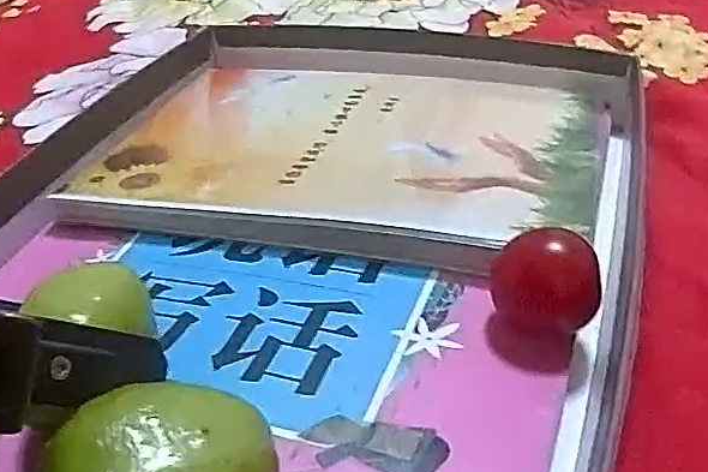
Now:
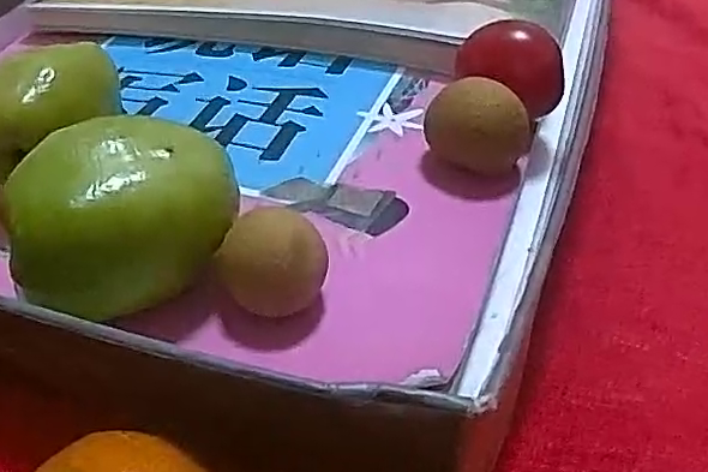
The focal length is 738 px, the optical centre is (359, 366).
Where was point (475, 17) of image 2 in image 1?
[509, 210]
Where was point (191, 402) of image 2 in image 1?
out of view
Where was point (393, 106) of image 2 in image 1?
[428, 321]
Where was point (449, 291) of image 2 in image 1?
out of view
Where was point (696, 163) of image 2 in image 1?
out of view
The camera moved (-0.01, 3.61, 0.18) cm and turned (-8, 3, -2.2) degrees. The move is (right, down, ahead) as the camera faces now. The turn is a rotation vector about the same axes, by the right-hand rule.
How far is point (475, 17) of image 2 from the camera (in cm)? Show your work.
In image 1: (509, 210)
Lens distortion: too large to triangulate
Depth by eye: about 23.2 cm
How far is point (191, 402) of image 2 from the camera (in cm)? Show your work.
In image 1: out of view, so can't triangulate
Depth by eye: about 12.6 cm
